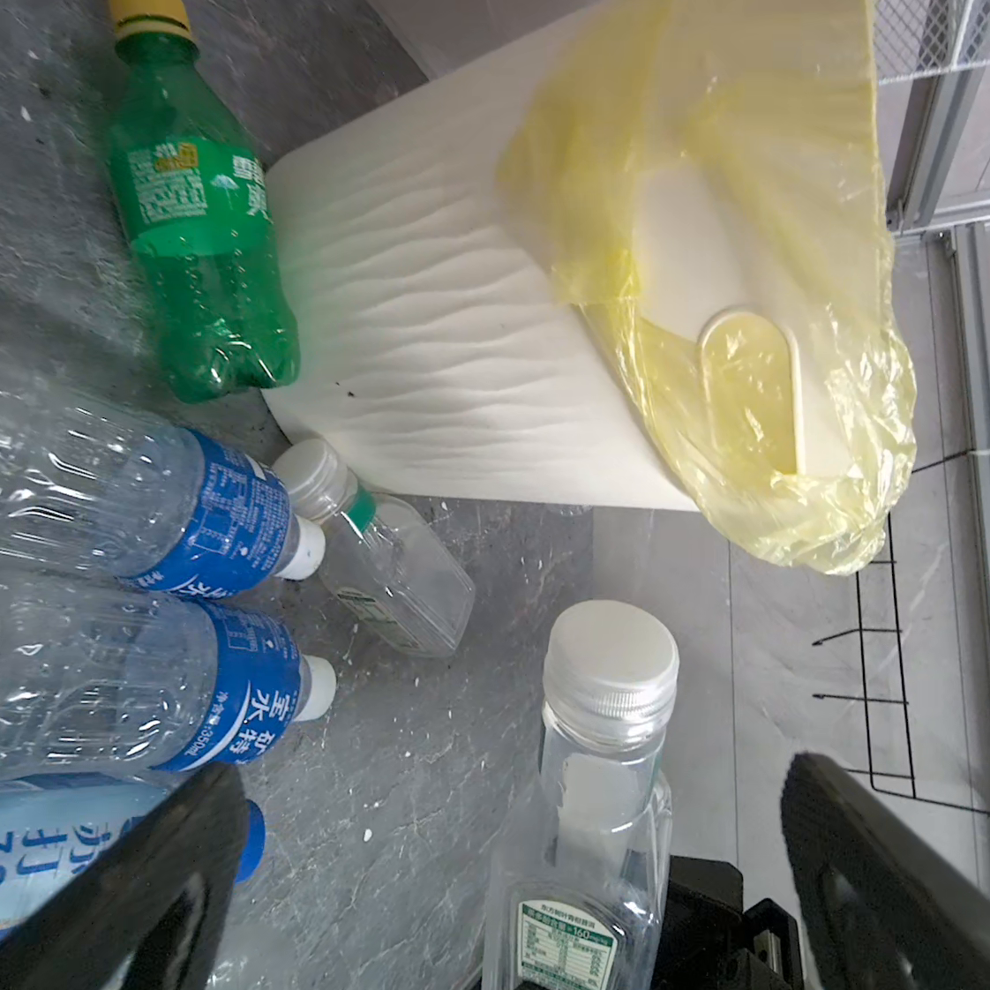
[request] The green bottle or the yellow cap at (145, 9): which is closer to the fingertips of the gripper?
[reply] The green bottle
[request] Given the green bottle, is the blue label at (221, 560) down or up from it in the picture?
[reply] Down
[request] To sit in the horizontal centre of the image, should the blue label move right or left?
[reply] Right
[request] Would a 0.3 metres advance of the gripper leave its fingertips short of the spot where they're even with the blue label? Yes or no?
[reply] No
